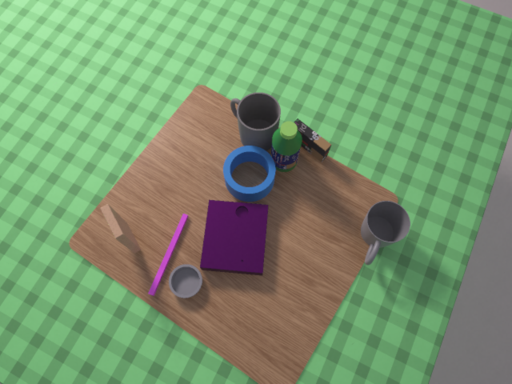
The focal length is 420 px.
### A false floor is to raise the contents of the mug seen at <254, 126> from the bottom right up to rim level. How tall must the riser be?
9.4 centimetres

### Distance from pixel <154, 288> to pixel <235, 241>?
17.2 centimetres

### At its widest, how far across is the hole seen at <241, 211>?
2.4 centimetres

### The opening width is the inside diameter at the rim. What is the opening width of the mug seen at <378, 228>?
7.5 centimetres

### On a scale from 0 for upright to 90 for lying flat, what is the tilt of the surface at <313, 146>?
1°

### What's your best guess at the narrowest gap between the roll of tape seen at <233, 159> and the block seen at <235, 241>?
1.2 centimetres

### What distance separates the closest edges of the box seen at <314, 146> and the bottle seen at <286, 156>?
2.0 centimetres

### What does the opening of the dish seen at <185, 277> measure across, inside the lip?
5.2 centimetres

